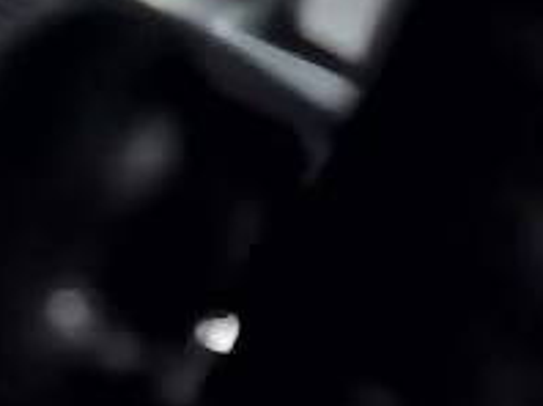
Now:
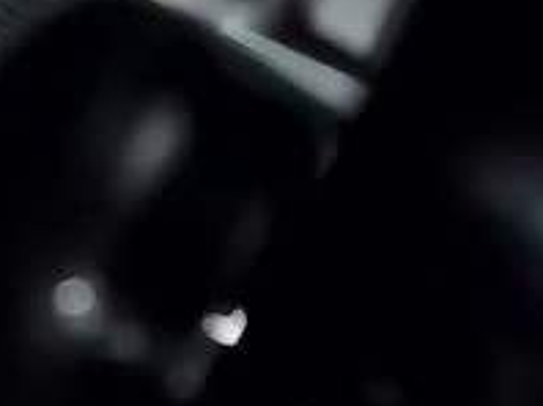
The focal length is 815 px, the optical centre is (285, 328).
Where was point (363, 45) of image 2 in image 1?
moved
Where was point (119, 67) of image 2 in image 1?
on the gripper
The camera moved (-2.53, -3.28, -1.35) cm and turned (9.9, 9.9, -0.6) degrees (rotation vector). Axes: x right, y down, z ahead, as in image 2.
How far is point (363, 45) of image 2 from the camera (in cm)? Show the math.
Match in image 1: it moved, so can't triangulate
Depth ≈ 6.3 cm
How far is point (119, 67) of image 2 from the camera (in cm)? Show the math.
Match in image 1: it moves with the camera, so can't triangulate
Depth ≈ 6.7 cm
